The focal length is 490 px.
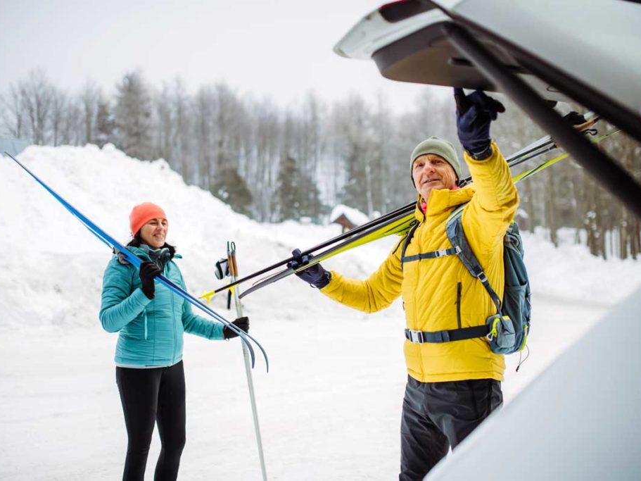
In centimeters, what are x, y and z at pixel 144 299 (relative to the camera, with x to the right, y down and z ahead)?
(-100, 34, 275)

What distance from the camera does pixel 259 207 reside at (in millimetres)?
37361

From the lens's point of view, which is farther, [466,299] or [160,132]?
[160,132]

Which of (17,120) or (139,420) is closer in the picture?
(139,420)

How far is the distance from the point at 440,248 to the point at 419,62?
1244 millimetres

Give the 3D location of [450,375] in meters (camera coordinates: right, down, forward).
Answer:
(0.55, 0.58, 2.09)

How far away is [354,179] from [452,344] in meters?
34.3

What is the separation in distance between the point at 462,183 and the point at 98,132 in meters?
35.0

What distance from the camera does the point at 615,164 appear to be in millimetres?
882

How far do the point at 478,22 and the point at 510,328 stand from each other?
4.91 feet

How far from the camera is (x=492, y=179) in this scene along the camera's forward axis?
5.49 ft

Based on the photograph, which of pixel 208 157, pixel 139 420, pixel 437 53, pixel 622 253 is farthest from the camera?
pixel 208 157

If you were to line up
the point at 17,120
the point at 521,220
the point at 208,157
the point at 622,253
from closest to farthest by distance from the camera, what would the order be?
the point at 622,253, the point at 17,120, the point at 521,220, the point at 208,157

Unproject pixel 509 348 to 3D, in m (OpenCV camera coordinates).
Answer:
(0.80, 0.46, 2.10)

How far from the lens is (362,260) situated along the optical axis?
15296 millimetres

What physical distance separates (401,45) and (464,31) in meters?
0.14

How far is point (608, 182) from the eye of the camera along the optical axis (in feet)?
2.93

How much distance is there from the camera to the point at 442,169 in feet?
7.92

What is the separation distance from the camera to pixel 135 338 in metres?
2.84

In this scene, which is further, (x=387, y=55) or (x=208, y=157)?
(x=208, y=157)

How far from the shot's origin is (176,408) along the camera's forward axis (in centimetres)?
291

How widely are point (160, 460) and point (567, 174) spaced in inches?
1045

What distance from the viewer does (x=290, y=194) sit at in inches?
1299
